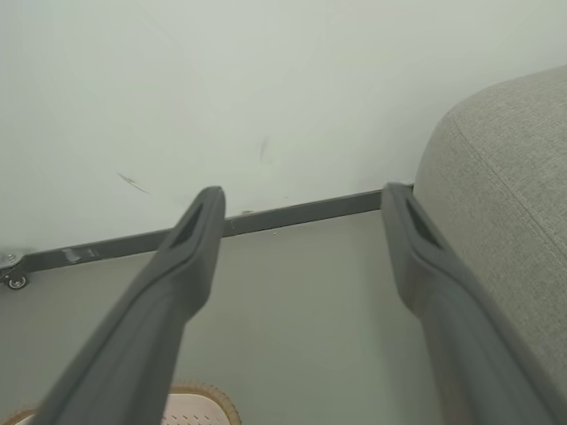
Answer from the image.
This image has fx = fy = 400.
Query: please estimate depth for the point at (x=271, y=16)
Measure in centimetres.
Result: 59.2 centimetres.
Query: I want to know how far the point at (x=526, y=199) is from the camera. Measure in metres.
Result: 0.271 metres.
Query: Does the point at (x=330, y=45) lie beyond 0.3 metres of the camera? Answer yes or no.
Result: Yes.
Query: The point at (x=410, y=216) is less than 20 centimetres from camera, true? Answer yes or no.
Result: Yes.
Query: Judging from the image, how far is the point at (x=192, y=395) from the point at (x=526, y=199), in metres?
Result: 0.373 metres.
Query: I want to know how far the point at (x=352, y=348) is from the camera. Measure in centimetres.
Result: 59.1 centimetres.
